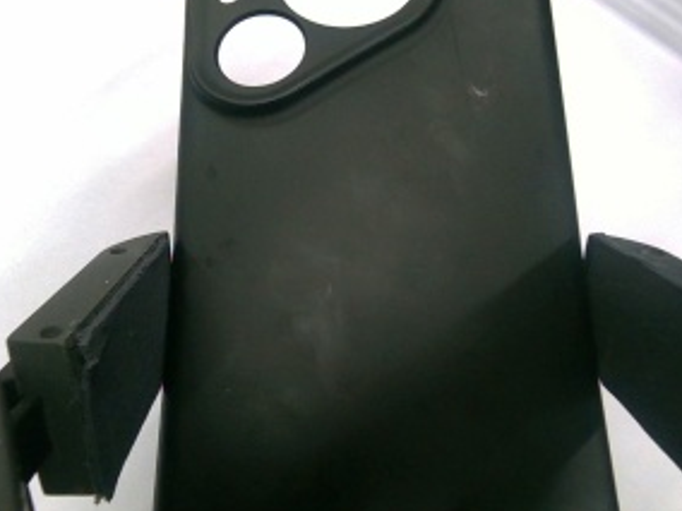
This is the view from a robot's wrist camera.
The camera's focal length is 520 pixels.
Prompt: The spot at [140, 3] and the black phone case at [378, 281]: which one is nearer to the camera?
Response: black phone case at [378, 281]

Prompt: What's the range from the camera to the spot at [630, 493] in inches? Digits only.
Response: 6.3

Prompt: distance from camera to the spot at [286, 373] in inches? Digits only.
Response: 3.6

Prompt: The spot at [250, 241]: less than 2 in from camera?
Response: No.

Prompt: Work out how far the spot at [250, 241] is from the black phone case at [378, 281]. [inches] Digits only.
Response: 1.0

